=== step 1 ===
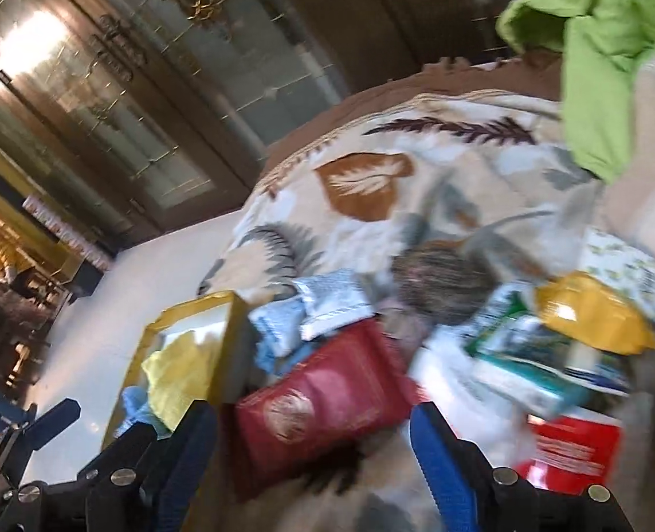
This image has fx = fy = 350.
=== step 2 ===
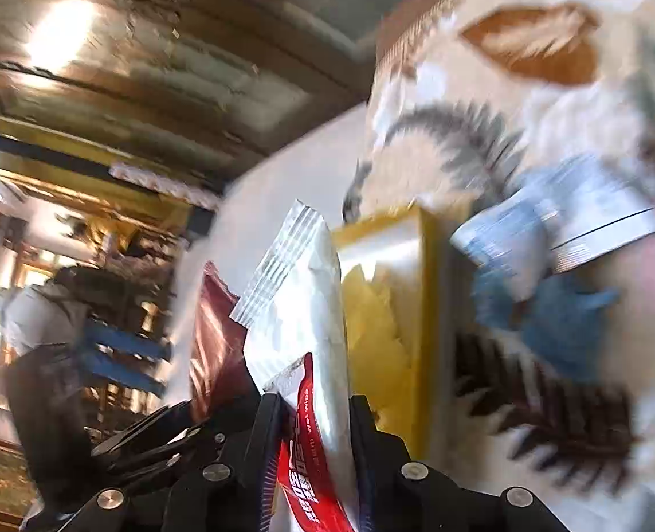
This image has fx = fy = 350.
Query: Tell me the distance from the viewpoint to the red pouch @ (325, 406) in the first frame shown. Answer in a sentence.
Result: It's 223 millimetres away.
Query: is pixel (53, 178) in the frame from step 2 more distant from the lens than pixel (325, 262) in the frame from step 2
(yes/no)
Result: yes
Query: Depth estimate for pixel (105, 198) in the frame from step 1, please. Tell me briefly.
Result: About 1840 millimetres.
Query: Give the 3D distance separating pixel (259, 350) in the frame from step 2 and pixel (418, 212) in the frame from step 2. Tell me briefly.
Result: Approximately 144 millimetres.
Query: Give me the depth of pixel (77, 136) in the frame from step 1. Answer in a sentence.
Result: I'd say 1423 millimetres.
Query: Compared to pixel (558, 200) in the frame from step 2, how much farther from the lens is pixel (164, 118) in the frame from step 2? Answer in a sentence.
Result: I'd say 1513 millimetres.
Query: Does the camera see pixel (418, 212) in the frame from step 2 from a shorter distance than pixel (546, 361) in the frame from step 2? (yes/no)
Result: no
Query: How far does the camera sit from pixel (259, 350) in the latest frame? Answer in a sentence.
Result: I'd estimate 130 millimetres.
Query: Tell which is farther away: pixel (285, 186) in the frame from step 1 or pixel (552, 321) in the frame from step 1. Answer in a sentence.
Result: My answer is pixel (285, 186) in the frame from step 1.
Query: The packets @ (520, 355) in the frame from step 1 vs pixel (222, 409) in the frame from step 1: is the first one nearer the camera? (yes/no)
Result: yes
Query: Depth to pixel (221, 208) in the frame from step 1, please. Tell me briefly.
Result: About 1648 millimetres from the camera.
